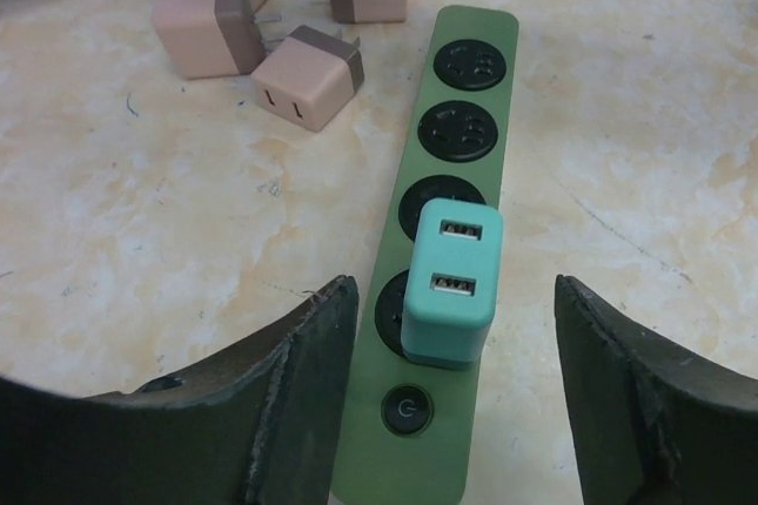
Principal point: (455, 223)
How is the teal USB plug positioned relative to the gripper's fingertips? Answer with x, y, z in centimetres, where the camera axes are x right, y down, z forward.
(-0.1, 0.0, -0.7)

Output the position of the green power strip minus the position of the fingertips, along camera axes x right, y down, z forward, in centimetres.
(-1.6, 5.5, 1.3)

